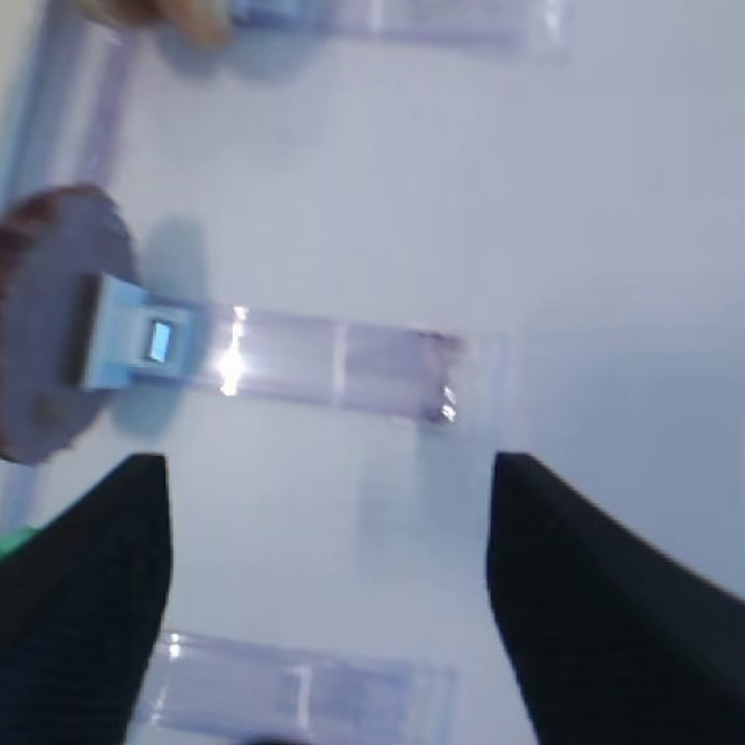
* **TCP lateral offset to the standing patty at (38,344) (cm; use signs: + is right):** -8
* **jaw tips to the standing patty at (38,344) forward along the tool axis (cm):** 10
